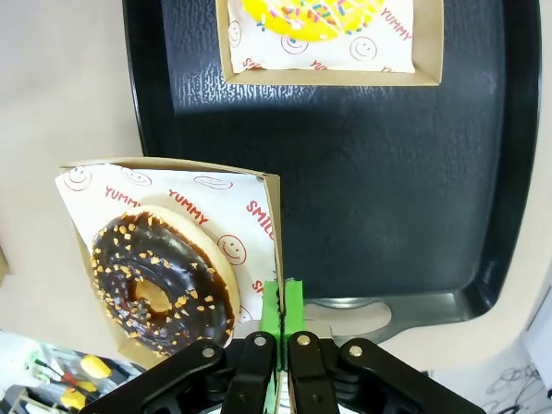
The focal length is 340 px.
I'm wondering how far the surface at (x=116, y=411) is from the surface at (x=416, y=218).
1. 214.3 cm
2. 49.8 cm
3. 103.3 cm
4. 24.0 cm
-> 4.
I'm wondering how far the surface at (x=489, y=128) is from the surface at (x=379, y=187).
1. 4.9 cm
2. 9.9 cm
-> 2.
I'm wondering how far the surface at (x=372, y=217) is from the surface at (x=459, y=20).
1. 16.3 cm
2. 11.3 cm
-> 1.
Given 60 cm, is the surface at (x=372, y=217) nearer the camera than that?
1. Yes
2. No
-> 1.
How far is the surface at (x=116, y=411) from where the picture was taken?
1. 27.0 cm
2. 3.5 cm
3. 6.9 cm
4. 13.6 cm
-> 3.
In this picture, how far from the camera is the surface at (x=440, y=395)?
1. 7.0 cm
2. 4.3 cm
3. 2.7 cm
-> 1.
